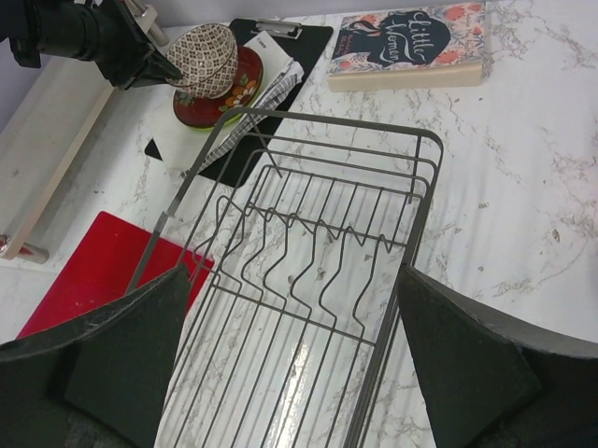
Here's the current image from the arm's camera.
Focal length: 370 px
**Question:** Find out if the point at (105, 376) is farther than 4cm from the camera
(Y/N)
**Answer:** Y

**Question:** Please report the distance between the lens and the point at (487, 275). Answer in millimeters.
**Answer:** 373mm

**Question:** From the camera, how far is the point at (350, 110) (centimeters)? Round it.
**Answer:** 51cm

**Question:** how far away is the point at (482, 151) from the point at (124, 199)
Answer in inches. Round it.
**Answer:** 20in

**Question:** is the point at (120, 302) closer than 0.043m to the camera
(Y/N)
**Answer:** N

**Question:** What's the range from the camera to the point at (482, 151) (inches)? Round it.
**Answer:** 17in

